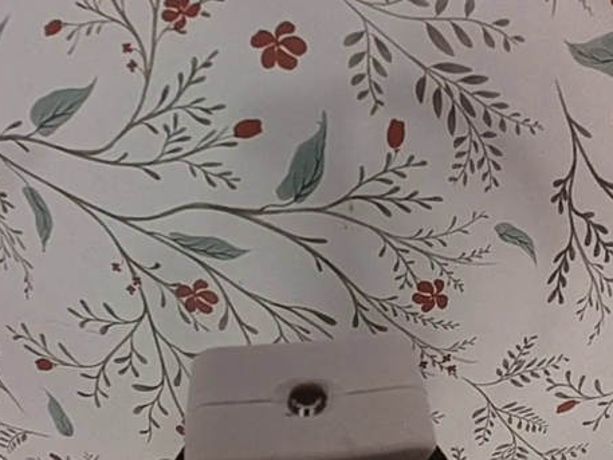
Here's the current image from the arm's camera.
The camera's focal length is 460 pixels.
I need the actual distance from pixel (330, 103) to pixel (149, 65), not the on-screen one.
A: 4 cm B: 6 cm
B

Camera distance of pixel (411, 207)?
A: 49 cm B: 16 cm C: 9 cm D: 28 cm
B

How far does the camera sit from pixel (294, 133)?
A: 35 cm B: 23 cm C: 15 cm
C

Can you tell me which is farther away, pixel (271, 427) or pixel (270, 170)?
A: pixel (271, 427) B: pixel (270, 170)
B

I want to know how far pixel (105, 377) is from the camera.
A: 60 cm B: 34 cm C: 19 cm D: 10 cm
C

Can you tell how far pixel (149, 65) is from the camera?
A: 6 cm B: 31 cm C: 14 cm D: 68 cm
C

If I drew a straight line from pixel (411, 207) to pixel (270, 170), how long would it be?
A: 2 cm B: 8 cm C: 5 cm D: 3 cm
C

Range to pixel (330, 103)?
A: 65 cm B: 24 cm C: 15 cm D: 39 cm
C

